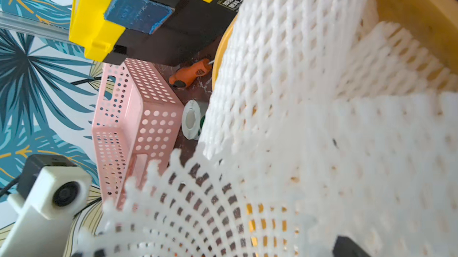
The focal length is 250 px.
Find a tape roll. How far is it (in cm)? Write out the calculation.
Pixel: (195, 109)
Edge pixels: (187, 138), (197, 101)
Apparent size = √((197 - 187)² + (138 - 101)²) = 38 px
True size ≈ 5.4 cm
Depth = focal length · true size / apparent size = 250 · 5.4 / 38 = 35.5 cm
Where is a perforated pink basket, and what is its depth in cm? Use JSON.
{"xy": [120, 130], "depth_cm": 70.6}
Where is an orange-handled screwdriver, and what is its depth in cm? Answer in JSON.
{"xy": [185, 75], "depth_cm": 39.0}
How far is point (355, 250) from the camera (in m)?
0.082
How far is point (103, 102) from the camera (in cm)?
67.7
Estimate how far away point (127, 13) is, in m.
0.261
